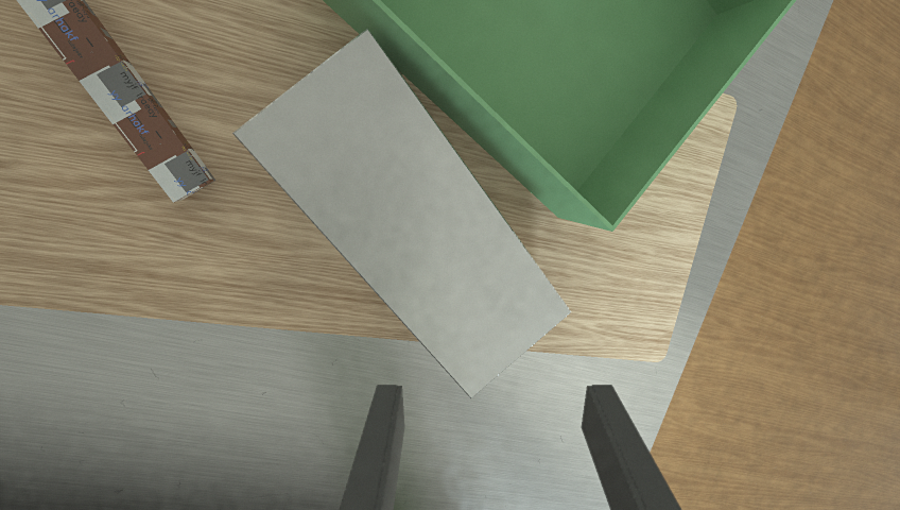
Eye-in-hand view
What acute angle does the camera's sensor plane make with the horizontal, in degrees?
19 deg
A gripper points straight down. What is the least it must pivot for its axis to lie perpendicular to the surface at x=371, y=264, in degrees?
0 deg
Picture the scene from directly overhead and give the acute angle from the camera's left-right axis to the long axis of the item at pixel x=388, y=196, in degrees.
52 deg
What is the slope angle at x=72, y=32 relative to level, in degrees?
0 deg
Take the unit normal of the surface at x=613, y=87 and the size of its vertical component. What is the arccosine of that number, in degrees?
0 deg
